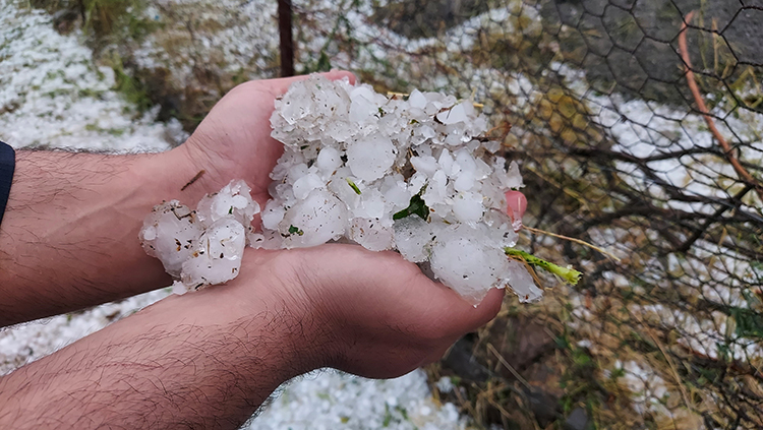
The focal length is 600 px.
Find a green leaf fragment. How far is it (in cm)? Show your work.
Location: (547, 265)
Edges: (504, 248), (579, 280)
Apparent span = √((579 - 504)² + (280 - 248)²) = 82 px
Real span ≈ 3.7 cm
Distance from the camera = focal length × real span / apparent span = 600 × 3.7 / 82 = 27.1 cm
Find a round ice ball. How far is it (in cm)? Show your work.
Location: (468, 262)
Edges: (436, 239), (503, 286)
Apparent span = √((503 - 436)² + (286 - 239)²) = 82 px
Real span ≈ 3.6 cm
Distance from the camera = focal length × real span / apparent span = 600 × 3.6 / 82 = 26.3 cm
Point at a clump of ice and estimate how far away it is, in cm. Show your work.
Location: (363, 192)
Edges: (156, 207), (519, 180)
Apparent span = √((519 - 156)² + (207 - 180)²) = 364 px
Real span ≈ 17.3 cm
Distance from the camera = focal length × real span / apparent span = 600 × 17.3 / 364 = 28.5 cm
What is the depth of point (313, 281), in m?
0.261
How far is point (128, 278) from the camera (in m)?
0.319
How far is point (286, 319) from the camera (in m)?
0.257
